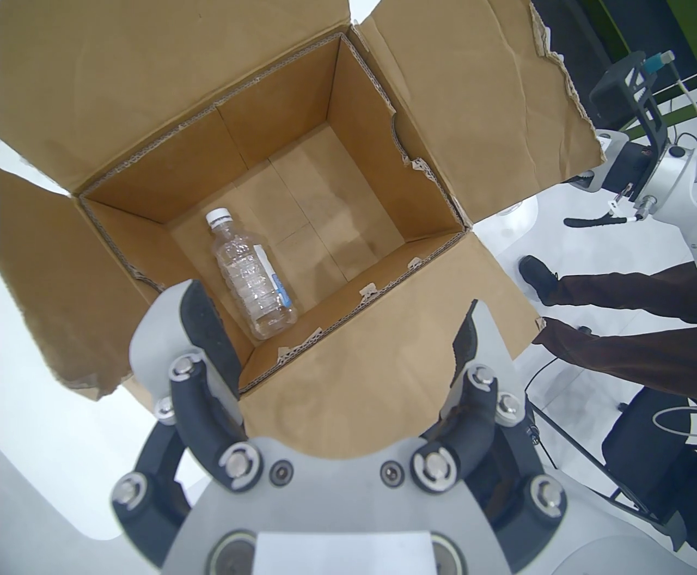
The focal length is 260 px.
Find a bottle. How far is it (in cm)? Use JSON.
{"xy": [260, 294], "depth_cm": 34.4}
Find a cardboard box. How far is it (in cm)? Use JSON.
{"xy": [364, 146], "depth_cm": 34.2}
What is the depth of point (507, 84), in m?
0.20
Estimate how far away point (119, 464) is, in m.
0.38
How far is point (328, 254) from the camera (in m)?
0.40
